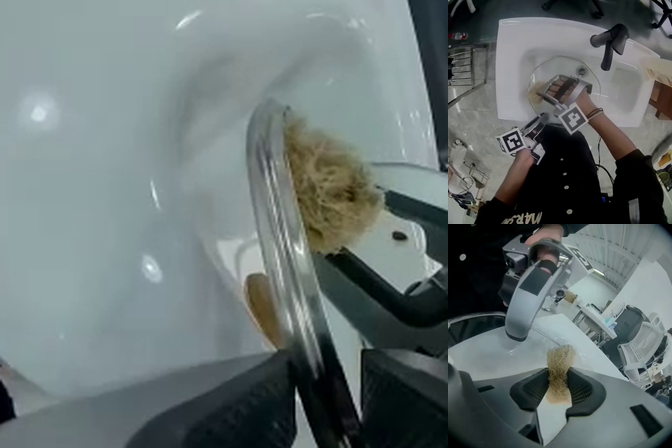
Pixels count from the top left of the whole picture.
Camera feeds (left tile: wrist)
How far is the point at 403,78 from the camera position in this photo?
0.748ft

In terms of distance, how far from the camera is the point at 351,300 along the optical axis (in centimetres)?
13.4

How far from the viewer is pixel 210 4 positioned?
0.115 metres

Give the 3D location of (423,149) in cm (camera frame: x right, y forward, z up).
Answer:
(21.0, 26.8, 8.1)

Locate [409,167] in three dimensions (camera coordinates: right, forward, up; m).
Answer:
(0.083, 0.117, 0.026)

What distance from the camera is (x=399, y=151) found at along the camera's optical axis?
24.2 cm

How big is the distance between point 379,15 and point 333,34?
3.22 inches

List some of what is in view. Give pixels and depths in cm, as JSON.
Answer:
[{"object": "scrubber", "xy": [329, 191], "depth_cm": 10.5}]

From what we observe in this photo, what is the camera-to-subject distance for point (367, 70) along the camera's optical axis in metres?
0.196

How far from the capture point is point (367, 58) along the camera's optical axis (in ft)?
0.632

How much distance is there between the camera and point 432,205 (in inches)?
4.41

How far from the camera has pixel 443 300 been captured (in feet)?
0.392
